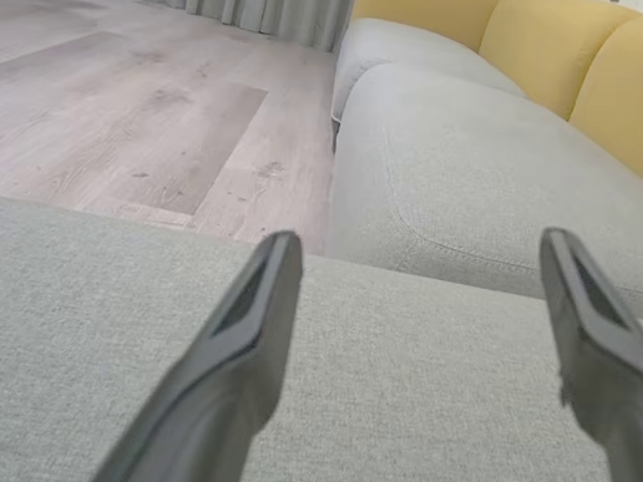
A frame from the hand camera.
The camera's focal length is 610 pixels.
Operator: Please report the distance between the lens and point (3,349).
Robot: 28.6 centimetres.
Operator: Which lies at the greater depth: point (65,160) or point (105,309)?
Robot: Point (65,160).
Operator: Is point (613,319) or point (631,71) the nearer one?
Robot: Point (613,319).
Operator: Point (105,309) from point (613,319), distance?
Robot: 28.8 centimetres.
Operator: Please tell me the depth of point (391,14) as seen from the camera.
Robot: 272.4 centimetres.
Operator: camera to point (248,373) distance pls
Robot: 8.0 centimetres.
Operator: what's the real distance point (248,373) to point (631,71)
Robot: 150.8 centimetres.
